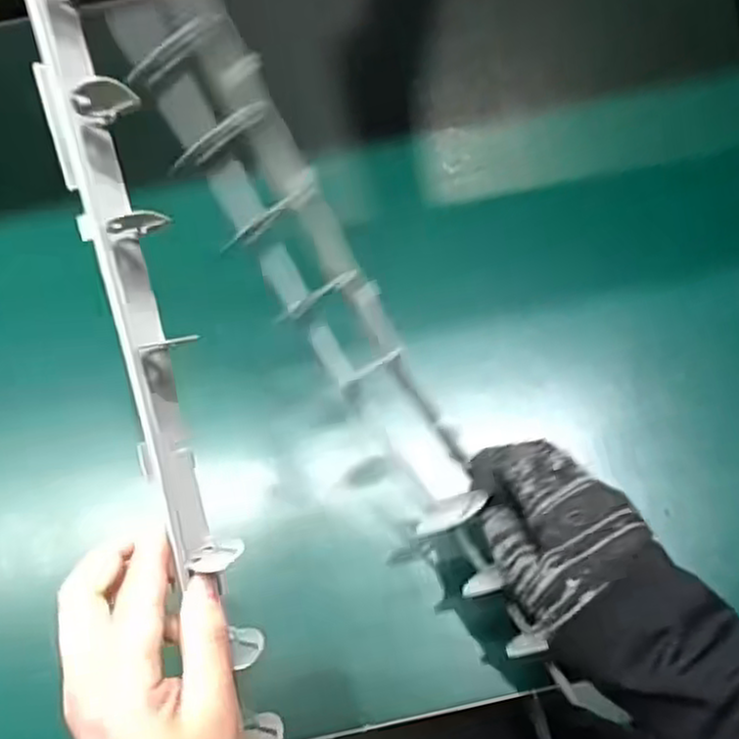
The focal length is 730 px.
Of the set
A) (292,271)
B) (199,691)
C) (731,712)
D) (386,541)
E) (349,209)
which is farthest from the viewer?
(349,209)

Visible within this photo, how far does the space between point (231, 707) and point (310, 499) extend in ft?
0.72

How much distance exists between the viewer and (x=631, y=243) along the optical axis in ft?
1.89

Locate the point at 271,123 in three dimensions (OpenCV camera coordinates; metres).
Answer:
(-0.050, -0.125, 0.385)

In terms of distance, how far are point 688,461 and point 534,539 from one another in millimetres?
213

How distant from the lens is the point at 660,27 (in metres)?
0.62

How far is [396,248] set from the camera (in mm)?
572

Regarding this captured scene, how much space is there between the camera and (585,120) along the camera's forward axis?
0.60 m

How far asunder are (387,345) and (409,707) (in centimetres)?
23.5

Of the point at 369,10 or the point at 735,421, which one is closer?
the point at 735,421

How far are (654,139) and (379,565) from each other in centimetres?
39.5

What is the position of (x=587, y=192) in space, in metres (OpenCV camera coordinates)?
(0.171, -0.138, 0.587)

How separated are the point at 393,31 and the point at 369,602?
452mm

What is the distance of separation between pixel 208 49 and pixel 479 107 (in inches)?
11.02

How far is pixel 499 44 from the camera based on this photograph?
0.61m

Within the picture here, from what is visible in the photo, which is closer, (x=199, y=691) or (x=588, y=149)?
(x=199, y=691)

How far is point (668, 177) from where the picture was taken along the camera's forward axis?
1.925 ft

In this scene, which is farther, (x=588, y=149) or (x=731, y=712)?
(x=588, y=149)

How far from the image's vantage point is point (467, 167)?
23.18 inches

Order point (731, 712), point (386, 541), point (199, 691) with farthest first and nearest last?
point (386, 541) → point (731, 712) → point (199, 691)

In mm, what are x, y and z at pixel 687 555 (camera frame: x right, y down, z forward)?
(219, 128, 499)

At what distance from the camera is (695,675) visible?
1.087 ft

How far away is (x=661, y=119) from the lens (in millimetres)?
596
